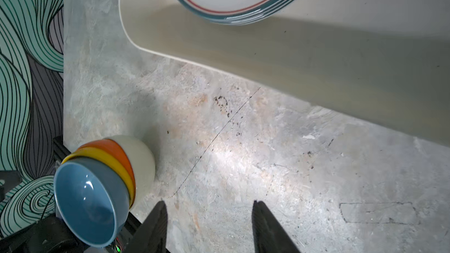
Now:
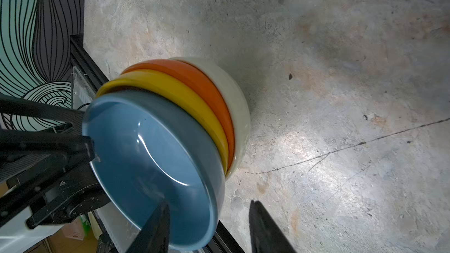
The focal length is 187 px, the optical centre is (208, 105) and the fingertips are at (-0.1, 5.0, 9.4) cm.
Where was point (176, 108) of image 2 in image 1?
[100, 163]
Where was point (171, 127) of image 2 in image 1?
[96, 174]
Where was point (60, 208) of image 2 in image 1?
out of view
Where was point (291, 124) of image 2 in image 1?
[175, 157]
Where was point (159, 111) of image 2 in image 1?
[91, 166]
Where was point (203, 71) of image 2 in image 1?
[114, 140]
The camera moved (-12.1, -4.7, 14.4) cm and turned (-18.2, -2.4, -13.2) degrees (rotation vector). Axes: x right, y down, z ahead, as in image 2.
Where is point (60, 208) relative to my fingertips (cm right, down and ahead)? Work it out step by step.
Match in image 1: out of view, so can't triangulate
Depth ~ 21.9 cm
Right of the camera ~ -17.5 cm
Down from the camera ~ 11.4 cm
Offset = (right, down, depth) - fingertips = (-17.5, 11.4, 21.9) - (-0.1, 5.0, 9.4) = (-17.4, 6.4, 12.5) cm
Is that point where the fingertips would close? no
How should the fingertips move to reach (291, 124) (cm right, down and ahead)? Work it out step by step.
Match in image 1: (175, 157)
Lens distortion: small
Without the rotation = (175, 157) rotated by (18.2, 2.4, 13.2) degrees = (180, 89)
Parallax in x = 180 - 291 = -111 px
Pixels from centre = 180 - 208 = -28 px
Depth = (focal length * move right - pixels from centre * move ahead) / parallax = (187 * (-12.1) - (-28) * 14.4) / (-111) = (-2262.7 - (-403.2)) / (-111) = -1859.5 / (-111) = 16.8 cm
Right of the camera = (x - centre x) * depth / focal length = (291 - 208) * 16.8 / 187 = 7.5 cm
Down from the camera = (y - centre y) * depth / focal length = (124 - 105) * 16.8 / 187 = 1.7 cm
Offset = (right, down, depth) - fingertips = (7.5, 1.7, 16.8) - (-0.1, 5.0, 9.4) = (7.6, -3.3, 7.4) cm
Is that point where the fingertips would close? no
